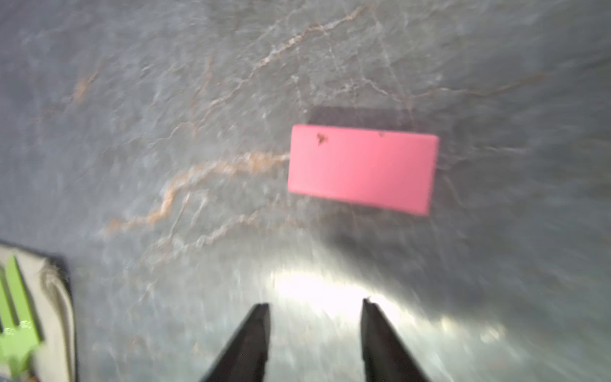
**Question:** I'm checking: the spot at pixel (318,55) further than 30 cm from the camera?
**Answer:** No

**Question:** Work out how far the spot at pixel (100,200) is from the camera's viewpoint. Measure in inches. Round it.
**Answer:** 8 in

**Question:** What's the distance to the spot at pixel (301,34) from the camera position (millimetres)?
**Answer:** 118 mm

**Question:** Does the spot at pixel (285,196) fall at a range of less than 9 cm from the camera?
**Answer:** No

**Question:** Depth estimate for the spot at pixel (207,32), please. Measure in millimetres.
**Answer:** 137 mm

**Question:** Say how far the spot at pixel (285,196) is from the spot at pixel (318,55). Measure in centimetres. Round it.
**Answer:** 7 cm

